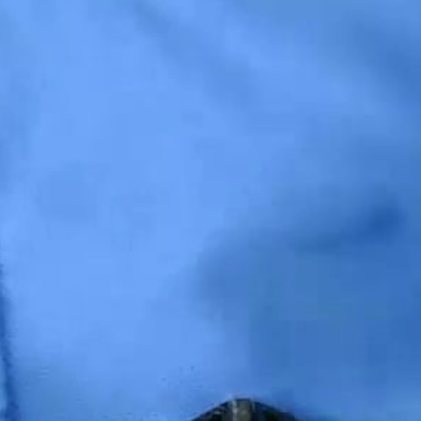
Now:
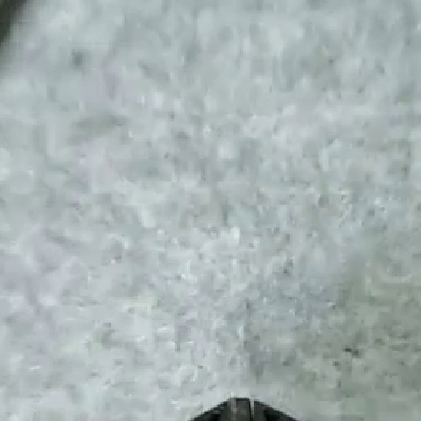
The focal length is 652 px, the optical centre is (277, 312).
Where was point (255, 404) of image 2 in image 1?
on the gripper
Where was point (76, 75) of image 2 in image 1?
out of view
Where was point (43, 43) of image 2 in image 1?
out of view
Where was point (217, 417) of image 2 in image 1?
on the gripper
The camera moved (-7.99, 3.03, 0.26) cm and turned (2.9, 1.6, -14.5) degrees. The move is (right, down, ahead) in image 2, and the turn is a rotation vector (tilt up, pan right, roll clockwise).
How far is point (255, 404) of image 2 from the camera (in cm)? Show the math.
Same point in image 1: it moves with the camera, so can't triangulate
Estimated depth ≈ 12.3 cm
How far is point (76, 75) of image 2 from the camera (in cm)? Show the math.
Same point in image 1: out of view, so can't triangulate
Estimated depth ≈ 13.3 cm
